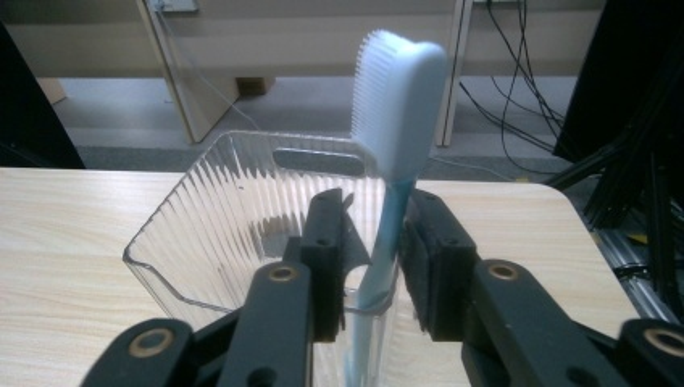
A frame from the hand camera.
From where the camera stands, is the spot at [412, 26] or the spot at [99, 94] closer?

spot at [412, 26]

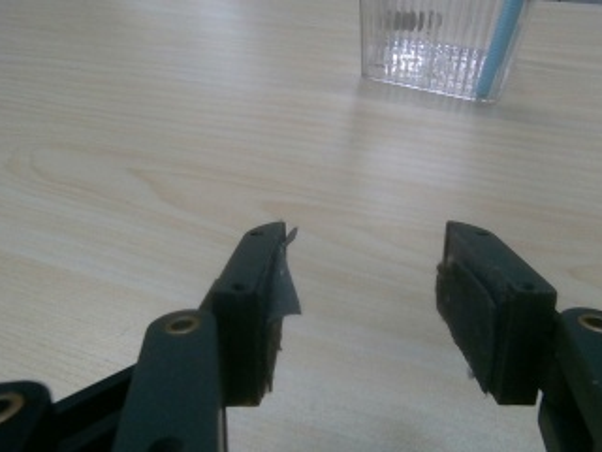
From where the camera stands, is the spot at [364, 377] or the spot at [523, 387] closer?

spot at [523, 387]

